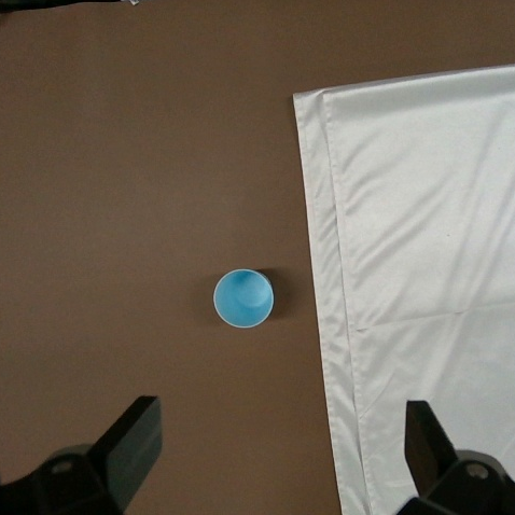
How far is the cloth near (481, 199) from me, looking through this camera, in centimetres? roughly 60.4 centimetres
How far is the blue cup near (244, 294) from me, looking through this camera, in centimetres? roughly 61.8 centimetres
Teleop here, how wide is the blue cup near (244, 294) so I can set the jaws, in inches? roughly 3.5 inches
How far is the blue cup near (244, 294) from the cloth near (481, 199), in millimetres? roughly 373 millimetres
